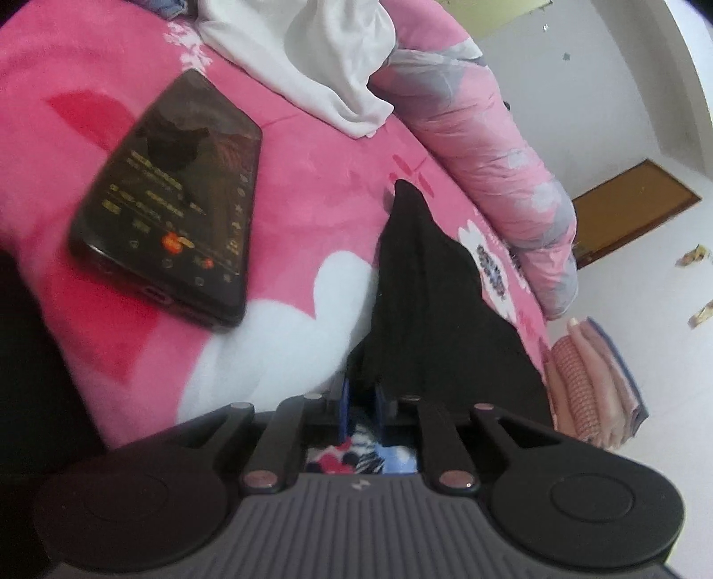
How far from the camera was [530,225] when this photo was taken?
83.0cm

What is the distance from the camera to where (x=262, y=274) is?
0.146 meters

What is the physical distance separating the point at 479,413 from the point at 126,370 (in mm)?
110

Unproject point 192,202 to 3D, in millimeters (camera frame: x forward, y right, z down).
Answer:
(117, -67, -41)

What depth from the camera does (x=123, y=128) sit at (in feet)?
0.313

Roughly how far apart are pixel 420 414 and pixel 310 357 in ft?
0.243

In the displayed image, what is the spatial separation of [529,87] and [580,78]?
1.636 ft

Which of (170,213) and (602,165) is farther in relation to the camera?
(602,165)

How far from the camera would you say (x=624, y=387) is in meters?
0.523

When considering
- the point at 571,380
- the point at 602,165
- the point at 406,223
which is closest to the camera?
the point at 406,223

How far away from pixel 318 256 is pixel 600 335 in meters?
0.747

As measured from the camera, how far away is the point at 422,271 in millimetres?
257

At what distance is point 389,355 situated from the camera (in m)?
0.183

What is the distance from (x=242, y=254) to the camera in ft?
0.443

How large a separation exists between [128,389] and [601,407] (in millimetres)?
786

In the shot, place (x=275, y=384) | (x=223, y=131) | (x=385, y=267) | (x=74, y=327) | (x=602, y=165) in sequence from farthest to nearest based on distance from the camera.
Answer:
(x=602, y=165), (x=385, y=267), (x=223, y=131), (x=275, y=384), (x=74, y=327)

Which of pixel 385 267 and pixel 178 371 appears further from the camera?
pixel 385 267

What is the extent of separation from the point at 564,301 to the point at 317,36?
1.197m

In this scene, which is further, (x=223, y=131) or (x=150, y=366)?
(x=223, y=131)

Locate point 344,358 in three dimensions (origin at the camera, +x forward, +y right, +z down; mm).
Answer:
(172, -7, 28)

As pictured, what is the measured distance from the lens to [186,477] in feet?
0.182

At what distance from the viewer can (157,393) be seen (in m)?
0.092

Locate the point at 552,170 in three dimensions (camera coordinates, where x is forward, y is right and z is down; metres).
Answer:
(2.344, 1.673, -1.165)
